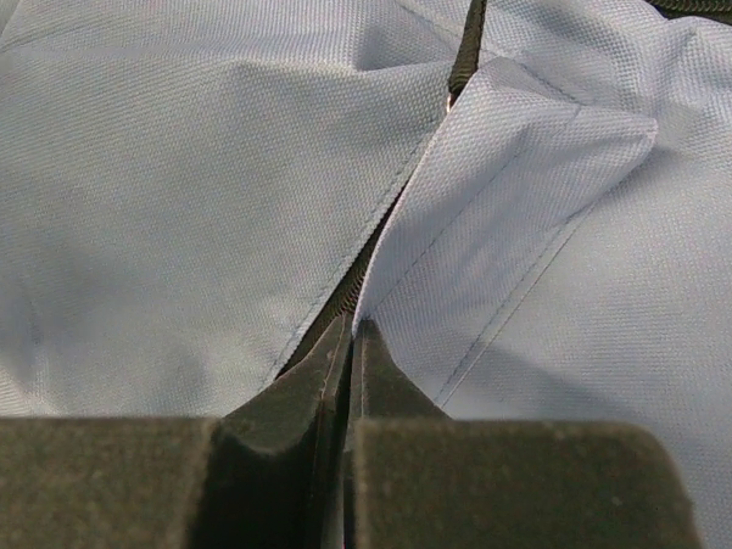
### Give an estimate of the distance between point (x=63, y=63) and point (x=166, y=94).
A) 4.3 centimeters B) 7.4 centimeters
A

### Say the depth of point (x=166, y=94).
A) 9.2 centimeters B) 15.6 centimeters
B

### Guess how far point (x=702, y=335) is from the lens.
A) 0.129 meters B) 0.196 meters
A

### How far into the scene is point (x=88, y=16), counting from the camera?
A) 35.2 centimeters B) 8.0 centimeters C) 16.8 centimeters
C

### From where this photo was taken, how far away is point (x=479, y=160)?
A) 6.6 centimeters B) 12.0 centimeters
B

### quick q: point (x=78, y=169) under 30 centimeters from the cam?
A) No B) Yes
B

